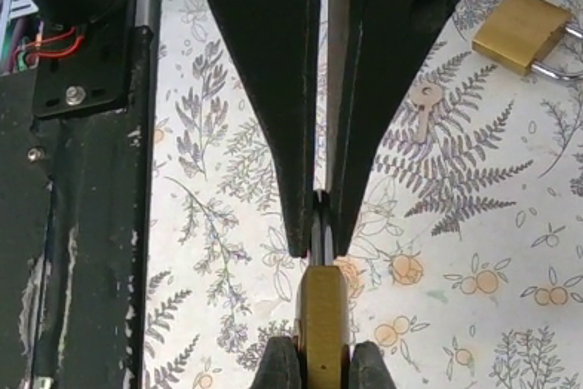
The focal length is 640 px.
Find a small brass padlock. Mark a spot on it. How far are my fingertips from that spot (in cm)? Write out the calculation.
Where the fingertips would meet: at (330, 355), depth: about 14.9 cm
Small brass padlock: at (518, 37), depth: about 38.0 cm
Ahead = object depth - fingertip depth = 38.0 - 14.9 = 23.1 cm
Right of the fingertips: about 11.1 cm
Down from the fingertips: about -16.0 cm
Total distance = sqrt(ahead^2 + right^2 + down^2) = sqrt(23.1^2 + 11.1^2 + (-16.0)^2) = 30.2 cm
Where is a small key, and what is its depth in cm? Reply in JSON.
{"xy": [426, 104], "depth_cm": 39.2}
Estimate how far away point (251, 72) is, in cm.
11.8
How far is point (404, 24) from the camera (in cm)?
11.1
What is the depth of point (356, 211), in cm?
15.5
